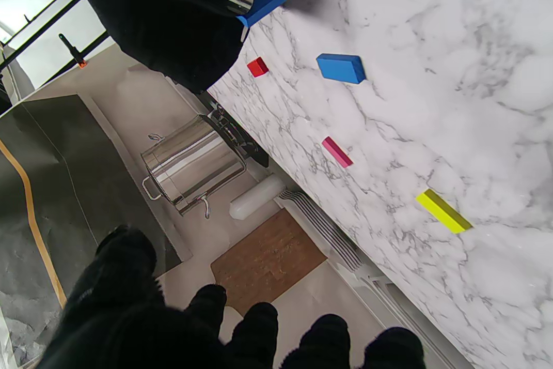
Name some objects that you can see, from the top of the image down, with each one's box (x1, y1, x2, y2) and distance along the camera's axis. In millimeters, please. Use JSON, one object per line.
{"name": "black clamp", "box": [58, 34, 87, 68], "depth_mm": 981}
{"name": "blue block", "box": [317, 54, 366, 84], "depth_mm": 209}
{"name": "red cube", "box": [247, 57, 269, 78], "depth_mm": 357}
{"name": "stainless steel pot", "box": [141, 115, 246, 219], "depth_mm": 835}
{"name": "pink block", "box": [322, 136, 353, 168], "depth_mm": 342}
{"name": "yellow block", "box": [416, 189, 472, 234], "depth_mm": 238}
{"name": "brown wooden board", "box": [211, 209, 326, 315], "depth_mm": 687}

